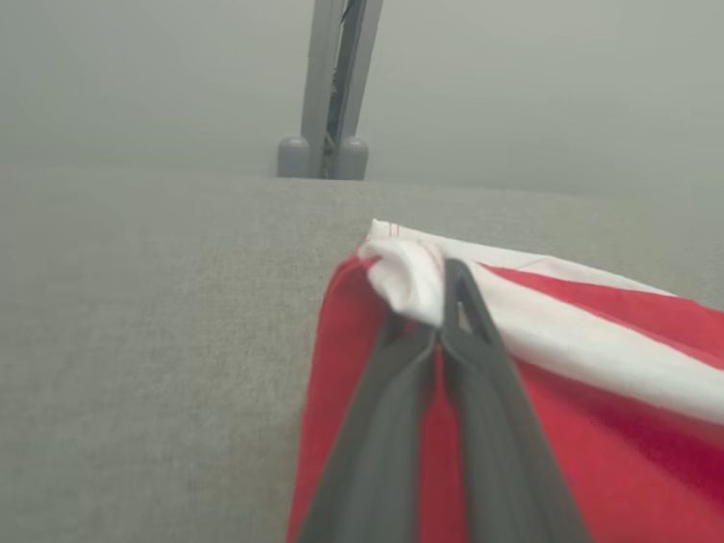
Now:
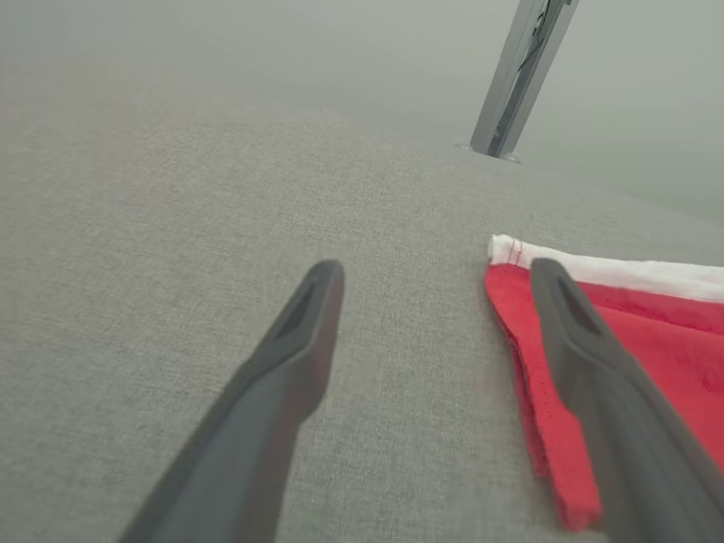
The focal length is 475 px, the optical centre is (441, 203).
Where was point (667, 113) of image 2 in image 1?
[519, 57]
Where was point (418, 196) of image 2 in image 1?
[214, 324]
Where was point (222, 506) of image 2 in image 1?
on the gripper
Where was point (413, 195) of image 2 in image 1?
[204, 326]
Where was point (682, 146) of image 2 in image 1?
[538, 90]
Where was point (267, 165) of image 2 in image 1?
out of view
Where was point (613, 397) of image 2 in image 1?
on the gripper
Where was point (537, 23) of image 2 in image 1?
out of view
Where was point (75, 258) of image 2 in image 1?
out of view
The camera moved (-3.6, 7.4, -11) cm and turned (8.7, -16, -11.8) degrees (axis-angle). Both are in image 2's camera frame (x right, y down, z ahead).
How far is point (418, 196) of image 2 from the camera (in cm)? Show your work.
Match in image 1: (214, 324)
Lens distortion: small
Corrected for the turn = (214, 324) rotated by (-8.7, 16, 11.8) degrees = (329, 354)
Parallax in y = 354 - 196 = 158 px
Pixels from centre = 354 - 203 = 151 px
Depth = (focal length * move down - pixels from centre * move ahead) / parallax = (475 * 7.4 - 151 * (-11)) / 158 = (3515 - (-1661)) / 158 = 5176 / 158 = 32.8 cm
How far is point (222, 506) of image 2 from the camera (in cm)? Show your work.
Match in image 1: it moves with the camera, so can't triangulate
Depth by eye ~ 5.8 cm
